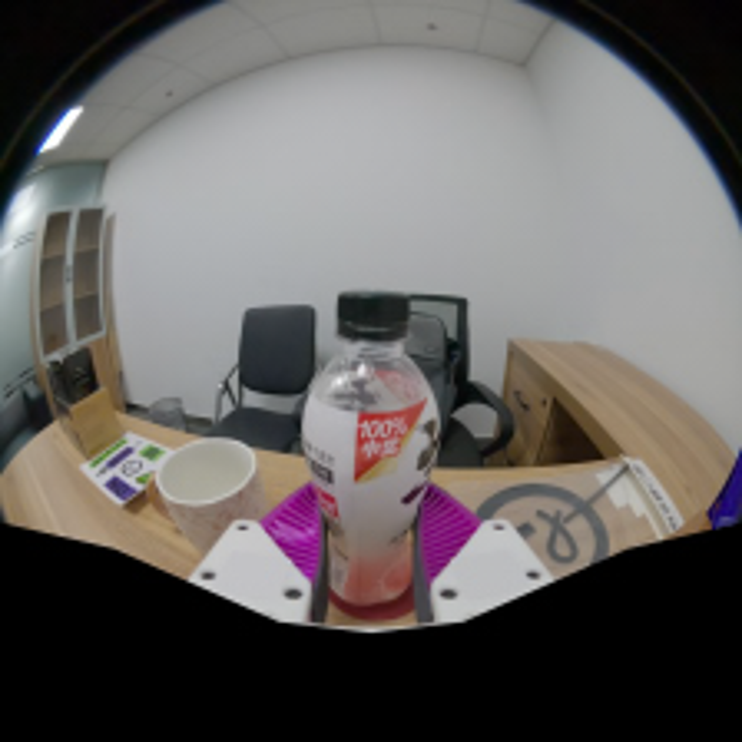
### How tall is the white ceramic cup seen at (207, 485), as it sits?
It stands 0.089 m high.

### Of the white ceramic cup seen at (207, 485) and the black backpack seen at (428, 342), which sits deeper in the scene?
The black backpack is the farther one.

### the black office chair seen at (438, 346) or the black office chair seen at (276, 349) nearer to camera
The black office chair seen at (438, 346) is in front.

